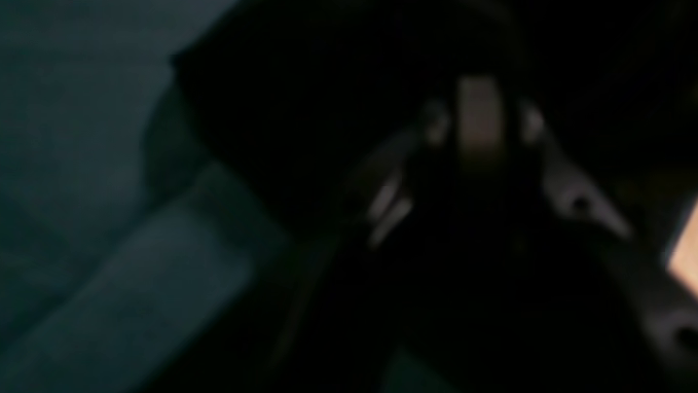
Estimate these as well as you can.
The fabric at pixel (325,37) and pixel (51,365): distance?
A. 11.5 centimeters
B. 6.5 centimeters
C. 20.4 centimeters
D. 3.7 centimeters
A.
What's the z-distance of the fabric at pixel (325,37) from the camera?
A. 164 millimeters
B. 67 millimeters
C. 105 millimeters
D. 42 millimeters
A.
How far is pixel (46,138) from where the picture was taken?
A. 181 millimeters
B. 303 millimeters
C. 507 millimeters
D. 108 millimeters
A.
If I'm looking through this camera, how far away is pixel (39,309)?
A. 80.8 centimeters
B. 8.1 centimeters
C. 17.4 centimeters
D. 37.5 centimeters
C.
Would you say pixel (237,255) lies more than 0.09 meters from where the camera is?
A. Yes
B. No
A.
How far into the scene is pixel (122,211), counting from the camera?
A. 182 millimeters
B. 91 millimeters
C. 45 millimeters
A.
